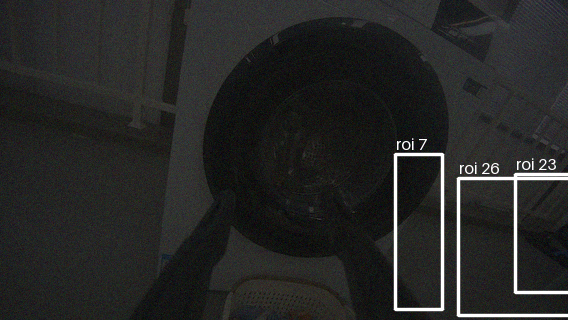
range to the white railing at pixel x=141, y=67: 102.0 centimetres.
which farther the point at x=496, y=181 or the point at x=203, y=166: The point at x=496, y=181.
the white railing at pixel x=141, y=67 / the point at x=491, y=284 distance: 196.3 centimetres.
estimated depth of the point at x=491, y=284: 97.6 centimetres.
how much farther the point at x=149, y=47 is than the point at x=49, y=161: 21.7 centimetres.
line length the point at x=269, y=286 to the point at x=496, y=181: 192.6 centimetres.
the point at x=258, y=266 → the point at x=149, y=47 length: 108.7 centimetres.
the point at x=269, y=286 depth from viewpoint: 51.0 centimetres.
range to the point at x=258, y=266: 53.3 centimetres.
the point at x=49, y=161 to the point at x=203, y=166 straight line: 87.2 centimetres.
